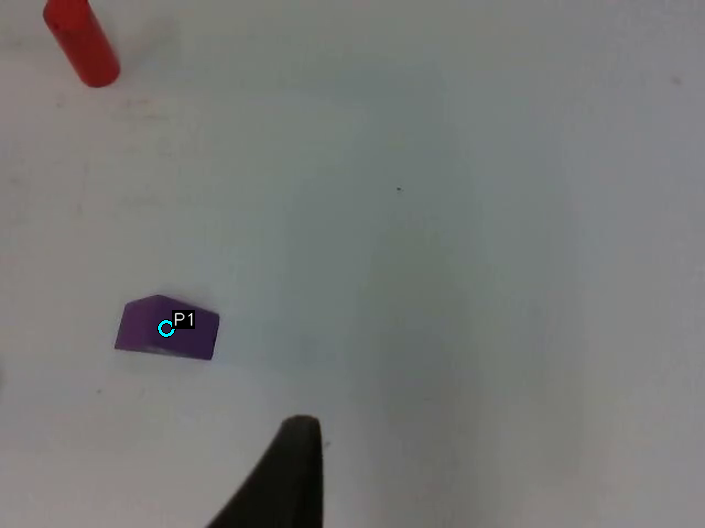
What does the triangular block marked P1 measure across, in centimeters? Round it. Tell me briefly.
That'd be about 3 cm.

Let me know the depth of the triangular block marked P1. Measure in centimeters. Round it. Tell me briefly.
It's roughly 38 cm from the lens.

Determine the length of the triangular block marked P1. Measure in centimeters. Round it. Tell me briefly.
around 6 cm

